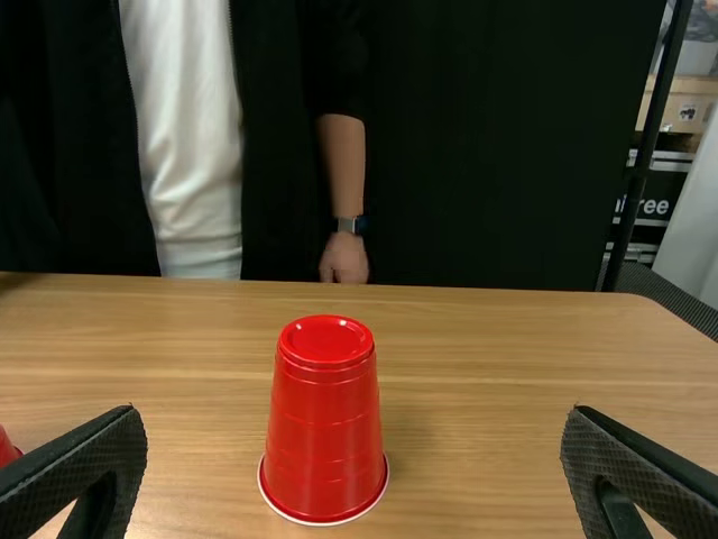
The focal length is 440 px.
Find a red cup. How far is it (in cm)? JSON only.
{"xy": [322, 476], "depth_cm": 27.4}
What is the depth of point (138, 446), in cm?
9.3
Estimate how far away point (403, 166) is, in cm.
85.7
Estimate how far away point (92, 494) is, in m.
0.082
